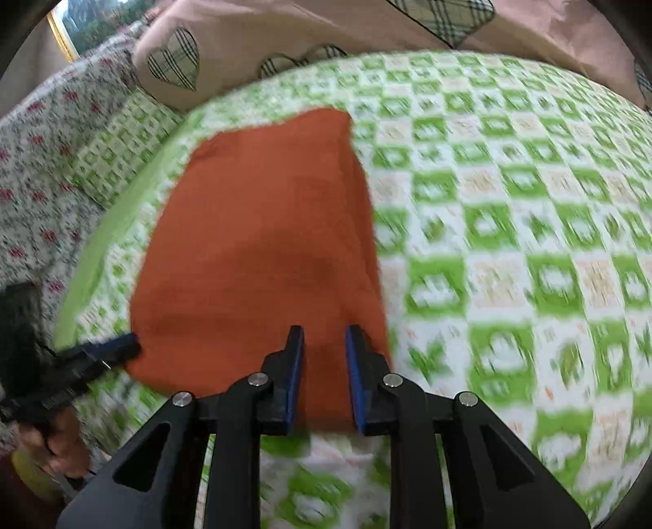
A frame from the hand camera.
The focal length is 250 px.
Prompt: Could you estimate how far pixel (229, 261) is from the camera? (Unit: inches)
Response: approximately 6.7 inches

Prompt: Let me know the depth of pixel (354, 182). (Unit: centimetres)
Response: approximately 17.5 centimetres

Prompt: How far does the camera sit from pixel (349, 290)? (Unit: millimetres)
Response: approximately 137 millimetres

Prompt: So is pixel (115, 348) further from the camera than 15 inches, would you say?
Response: no

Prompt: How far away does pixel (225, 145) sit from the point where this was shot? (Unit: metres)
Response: approximately 0.277 metres

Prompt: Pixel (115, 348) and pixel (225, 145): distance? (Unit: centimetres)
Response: approximately 26.6 centimetres

